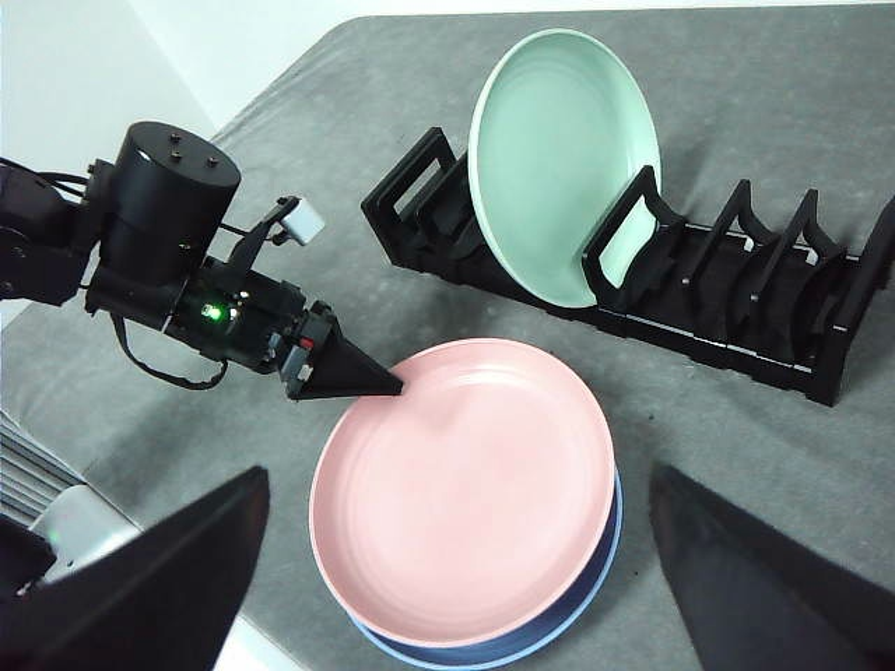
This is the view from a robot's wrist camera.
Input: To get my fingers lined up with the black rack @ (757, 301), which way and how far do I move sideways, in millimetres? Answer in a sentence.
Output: Compared with the fingertips, the black rack @ (757, 301) sits off to the side by 180 millimetres to the right.
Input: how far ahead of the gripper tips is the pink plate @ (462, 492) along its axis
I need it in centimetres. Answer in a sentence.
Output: Counting only the direction the gripper points, the pink plate @ (462, 492) is ahead of the jaw tips by 25.3 centimetres.
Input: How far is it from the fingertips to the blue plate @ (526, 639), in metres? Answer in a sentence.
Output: The blue plate @ (526, 639) lies roughly 0.277 metres from the fingertips.
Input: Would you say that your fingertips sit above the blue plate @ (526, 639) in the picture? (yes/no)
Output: Yes.
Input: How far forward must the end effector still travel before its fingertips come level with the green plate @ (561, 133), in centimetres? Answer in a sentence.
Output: The green plate @ (561, 133) lies ahead of the gripper tips, along the gripper axis, by 39.5 centimetres.
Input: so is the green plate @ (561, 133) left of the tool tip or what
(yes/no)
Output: no
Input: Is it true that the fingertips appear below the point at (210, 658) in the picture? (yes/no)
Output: No.
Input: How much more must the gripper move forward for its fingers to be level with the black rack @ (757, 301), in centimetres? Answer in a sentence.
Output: Depth-wise, along the approach, the black rack @ (757, 301) lies in front of the fingers by 25.9 centimetres.
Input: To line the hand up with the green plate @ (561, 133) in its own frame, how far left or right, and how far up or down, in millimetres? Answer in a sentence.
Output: To line the gripper up with the green plate @ (561, 133) in its own frame, it should move 78 millimetres to the right and 41 millimetres up.
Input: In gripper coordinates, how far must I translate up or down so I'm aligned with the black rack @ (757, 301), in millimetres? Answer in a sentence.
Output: The up/down offset of the black rack @ (757, 301) from the tool axis, in the end effector's frame, is 48 millimetres down.
